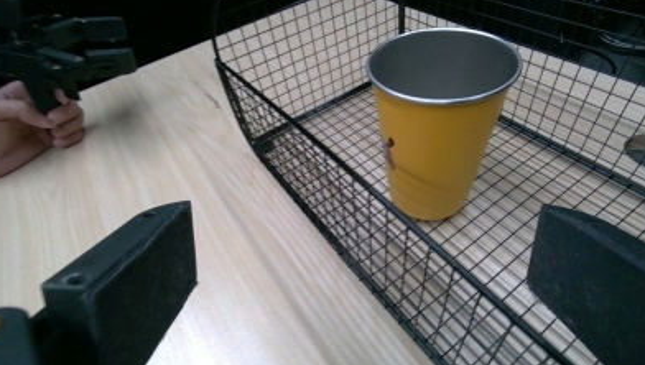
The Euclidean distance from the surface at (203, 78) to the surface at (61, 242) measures 275 millimetres.
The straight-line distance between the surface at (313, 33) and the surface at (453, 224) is 391 millimetres.
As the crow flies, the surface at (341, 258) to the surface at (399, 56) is 148 millimetres.
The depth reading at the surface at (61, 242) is 317 millimetres.
